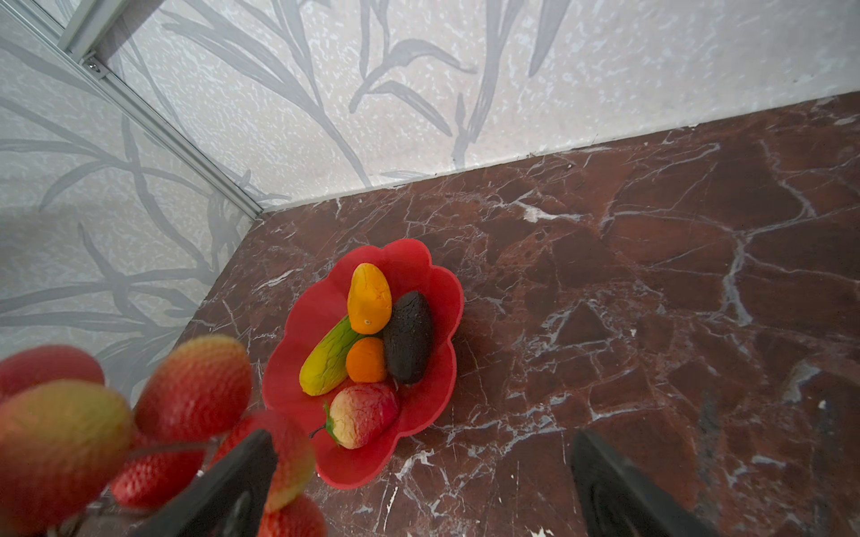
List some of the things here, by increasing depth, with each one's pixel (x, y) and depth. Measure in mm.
1. dark avocado: [407, 337]; 305 mm
2. orange fruit: [365, 363]; 313 mm
3. yellow green cucumber: [324, 369]; 337 mm
4. red plastic bowl: [406, 264]; 369 mm

